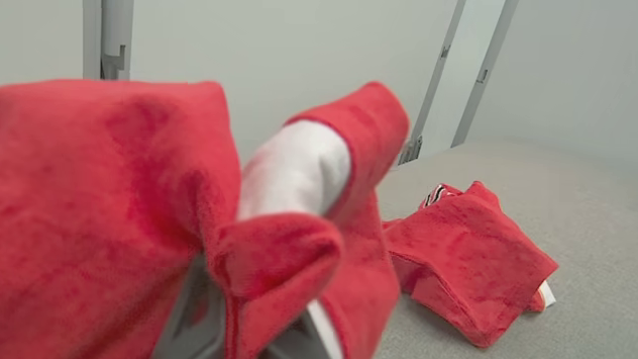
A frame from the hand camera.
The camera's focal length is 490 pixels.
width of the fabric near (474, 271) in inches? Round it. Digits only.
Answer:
5
